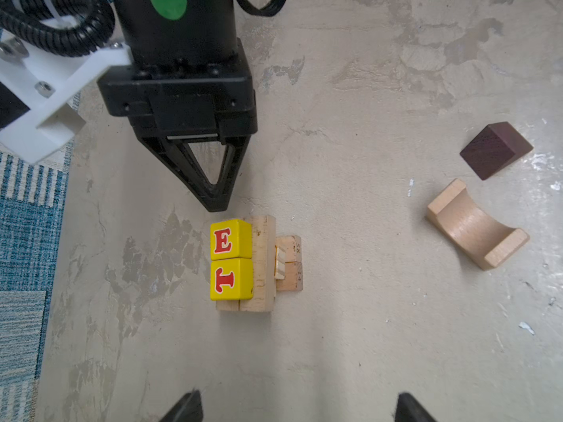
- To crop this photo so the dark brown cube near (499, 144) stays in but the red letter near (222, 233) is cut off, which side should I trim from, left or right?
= left
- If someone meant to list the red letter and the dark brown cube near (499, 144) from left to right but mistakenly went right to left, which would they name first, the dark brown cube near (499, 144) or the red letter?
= the dark brown cube
